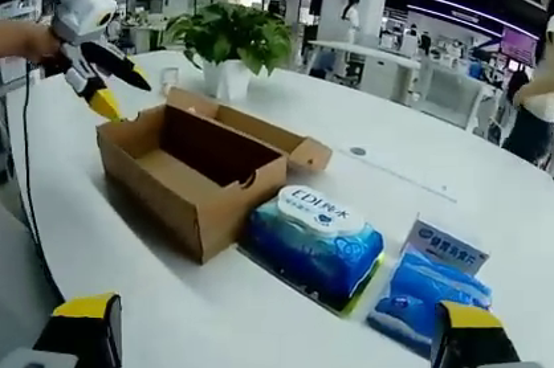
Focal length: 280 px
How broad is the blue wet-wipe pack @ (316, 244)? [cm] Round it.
14 cm.

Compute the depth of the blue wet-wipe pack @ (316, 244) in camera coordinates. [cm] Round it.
28 cm.

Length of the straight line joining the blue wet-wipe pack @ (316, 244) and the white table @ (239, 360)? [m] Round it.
0.14 m.

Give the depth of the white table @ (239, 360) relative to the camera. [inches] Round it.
8 in.

